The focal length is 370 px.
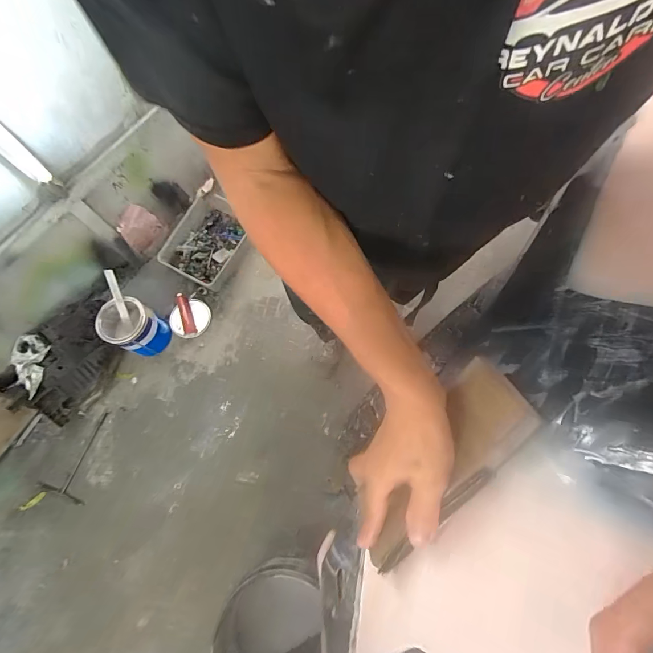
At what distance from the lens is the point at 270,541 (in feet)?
3.797

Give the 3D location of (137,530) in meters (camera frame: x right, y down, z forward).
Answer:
(-0.655, 0.708, 1.274)

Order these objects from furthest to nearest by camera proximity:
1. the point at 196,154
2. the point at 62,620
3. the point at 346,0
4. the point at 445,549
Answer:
the point at 196,154 → the point at 62,620 → the point at 445,549 → the point at 346,0

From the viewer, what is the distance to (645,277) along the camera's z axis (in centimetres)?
27.8

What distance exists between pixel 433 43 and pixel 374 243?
0.562 feet

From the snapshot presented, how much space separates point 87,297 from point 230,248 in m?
0.623

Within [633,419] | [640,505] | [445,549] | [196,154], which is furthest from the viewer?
[196,154]

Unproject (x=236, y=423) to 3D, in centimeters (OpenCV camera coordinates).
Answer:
(-34.1, 36.9, 139.4)

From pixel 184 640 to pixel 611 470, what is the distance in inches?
56.04

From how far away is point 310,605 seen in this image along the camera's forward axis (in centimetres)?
100.9

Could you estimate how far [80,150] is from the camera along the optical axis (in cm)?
113.4

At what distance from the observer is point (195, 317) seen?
1.542m

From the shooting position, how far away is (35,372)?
1.289 meters

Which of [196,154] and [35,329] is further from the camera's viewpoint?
[196,154]

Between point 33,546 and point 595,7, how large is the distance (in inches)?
71.23

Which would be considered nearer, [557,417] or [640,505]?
[640,505]

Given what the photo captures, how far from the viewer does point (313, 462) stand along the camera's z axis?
1307 millimetres

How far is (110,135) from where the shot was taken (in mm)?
1238

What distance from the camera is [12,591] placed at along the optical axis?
1.165 meters

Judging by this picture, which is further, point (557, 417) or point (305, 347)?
point (305, 347)

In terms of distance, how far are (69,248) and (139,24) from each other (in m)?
1.448

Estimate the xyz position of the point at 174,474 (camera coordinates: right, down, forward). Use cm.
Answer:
(-56.3, 54.9, 135.8)

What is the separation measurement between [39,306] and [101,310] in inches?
9.44
